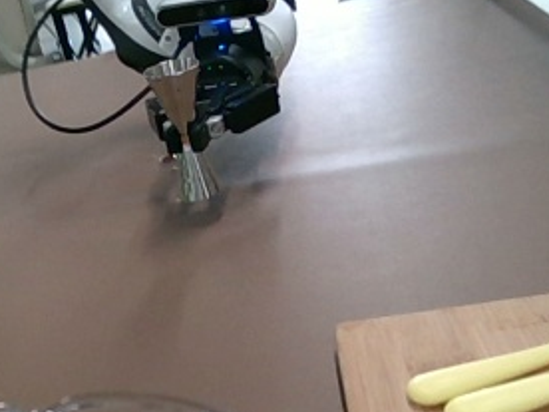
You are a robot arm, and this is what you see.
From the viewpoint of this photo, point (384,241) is 604 millimetres away.
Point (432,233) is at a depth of 602 millimetres.
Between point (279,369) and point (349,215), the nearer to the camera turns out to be point (279,369).
